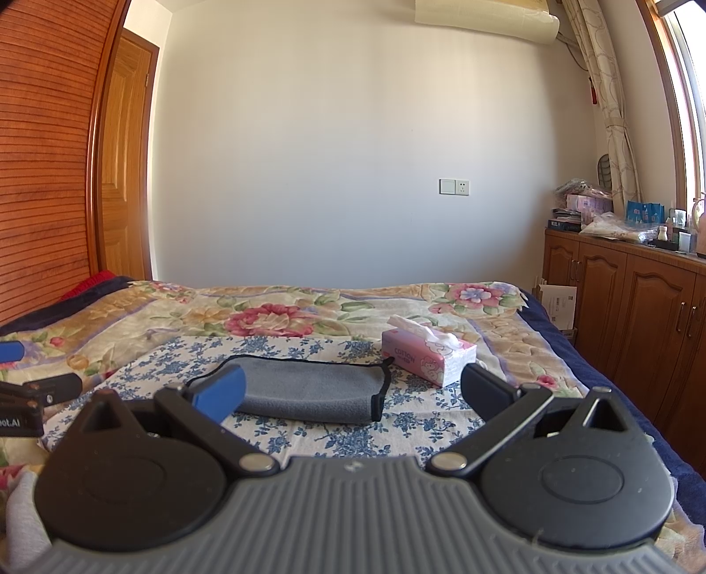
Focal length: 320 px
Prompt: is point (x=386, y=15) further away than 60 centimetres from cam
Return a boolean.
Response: true

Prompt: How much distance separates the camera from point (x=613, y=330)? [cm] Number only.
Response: 105.0

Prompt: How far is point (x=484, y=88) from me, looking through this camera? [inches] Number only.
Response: 61.4

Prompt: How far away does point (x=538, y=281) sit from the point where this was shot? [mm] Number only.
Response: 1793

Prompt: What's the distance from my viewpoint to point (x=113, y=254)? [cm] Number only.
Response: 155.2

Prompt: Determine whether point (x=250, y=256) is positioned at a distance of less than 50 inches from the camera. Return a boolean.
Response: false

